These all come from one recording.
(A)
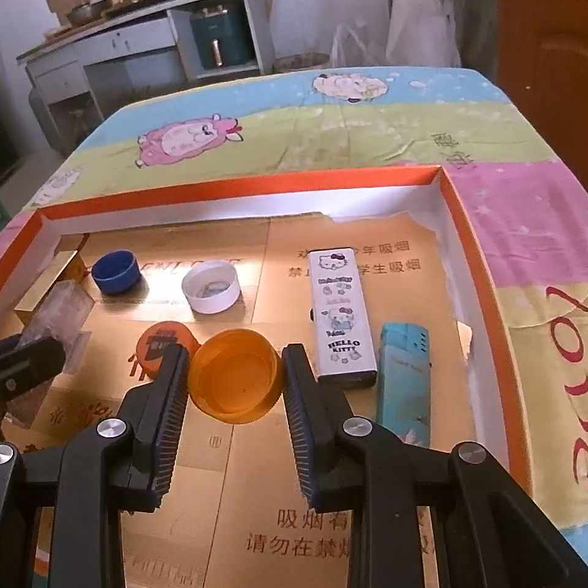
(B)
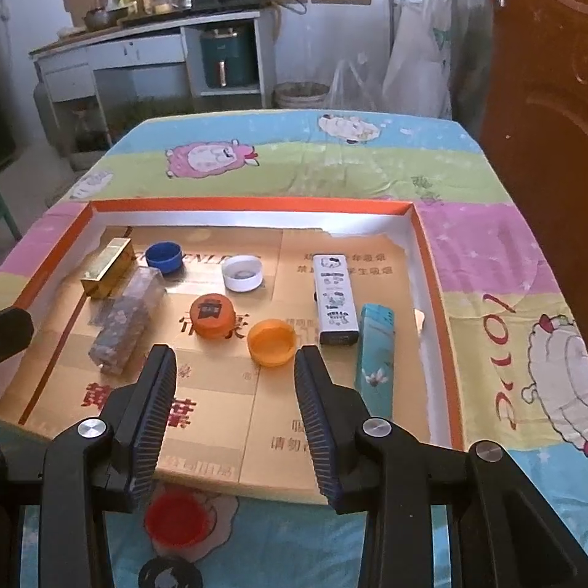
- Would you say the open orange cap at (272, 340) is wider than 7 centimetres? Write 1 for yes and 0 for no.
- 0
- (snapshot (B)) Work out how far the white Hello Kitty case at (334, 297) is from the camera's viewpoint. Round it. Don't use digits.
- twenty-five centimetres
